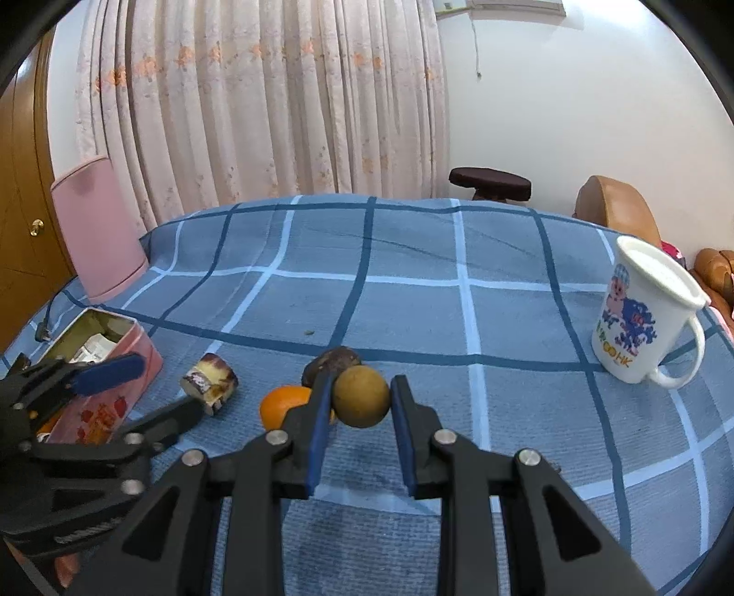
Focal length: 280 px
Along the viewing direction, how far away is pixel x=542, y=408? 15.0 cm
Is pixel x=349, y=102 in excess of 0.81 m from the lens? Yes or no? yes
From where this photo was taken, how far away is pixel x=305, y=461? 7.0 cm
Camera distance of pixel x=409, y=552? 9.7 cm
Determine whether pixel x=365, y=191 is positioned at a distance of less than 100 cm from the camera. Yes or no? no
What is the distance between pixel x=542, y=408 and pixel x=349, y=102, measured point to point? 164.4 cm
